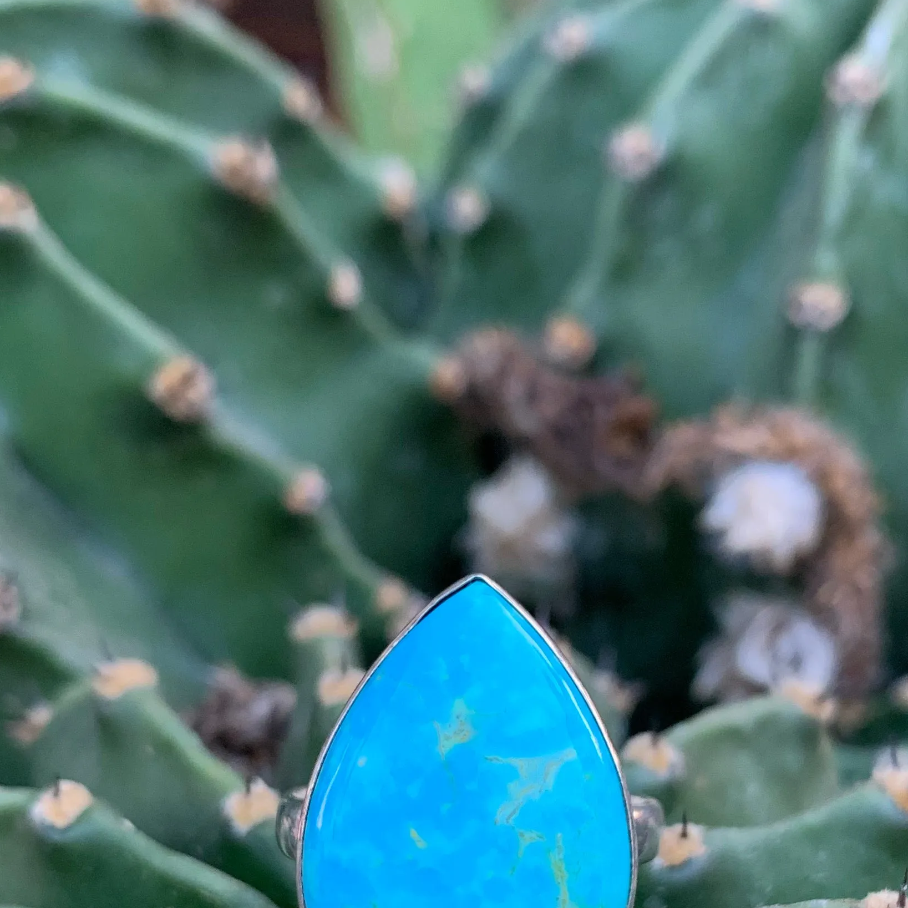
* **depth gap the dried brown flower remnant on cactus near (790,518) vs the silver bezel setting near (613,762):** 5 centimetres
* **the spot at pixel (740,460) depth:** 18 centimetres
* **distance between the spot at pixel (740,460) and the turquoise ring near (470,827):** 6 centimetres
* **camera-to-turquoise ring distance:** 13 centimetres
